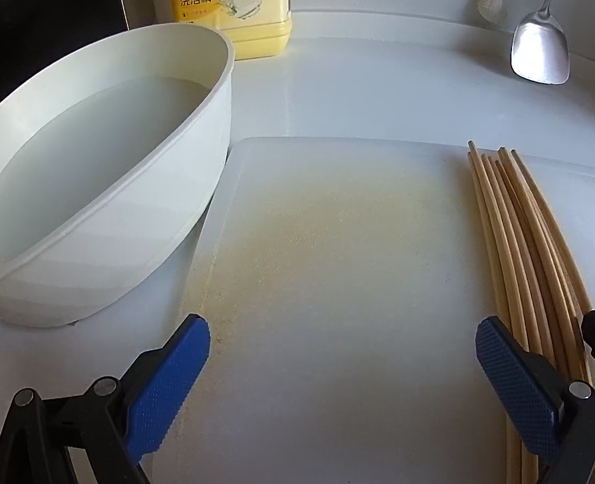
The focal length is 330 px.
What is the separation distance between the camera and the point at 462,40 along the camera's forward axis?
1.164ft

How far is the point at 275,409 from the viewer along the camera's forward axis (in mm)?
132

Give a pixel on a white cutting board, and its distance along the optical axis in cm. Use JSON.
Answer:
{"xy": [344, 269], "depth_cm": 17.0}

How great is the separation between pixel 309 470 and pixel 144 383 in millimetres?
83

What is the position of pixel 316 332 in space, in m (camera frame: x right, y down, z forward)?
(0.008, 0.042, 0.151)

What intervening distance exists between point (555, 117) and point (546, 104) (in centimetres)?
3.0

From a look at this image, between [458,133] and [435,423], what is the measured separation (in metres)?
0.226

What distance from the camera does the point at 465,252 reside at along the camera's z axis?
0.169m

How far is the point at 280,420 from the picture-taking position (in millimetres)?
129

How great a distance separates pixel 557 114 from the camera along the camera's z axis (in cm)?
27.2

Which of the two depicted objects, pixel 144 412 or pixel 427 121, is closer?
pixel 144 412

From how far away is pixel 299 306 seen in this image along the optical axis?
16.0 cm

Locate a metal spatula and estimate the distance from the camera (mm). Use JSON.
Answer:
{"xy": [542, 46], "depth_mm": 276}

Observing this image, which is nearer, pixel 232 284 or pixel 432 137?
pixel 232 284

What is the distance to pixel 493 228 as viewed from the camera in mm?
172

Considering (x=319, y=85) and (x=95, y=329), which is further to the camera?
(x=319, y=85)

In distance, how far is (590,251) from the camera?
0.159m

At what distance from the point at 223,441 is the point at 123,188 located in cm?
11.3

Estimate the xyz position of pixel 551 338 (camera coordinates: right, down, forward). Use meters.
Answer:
(0.126, 0.052, 0.127)
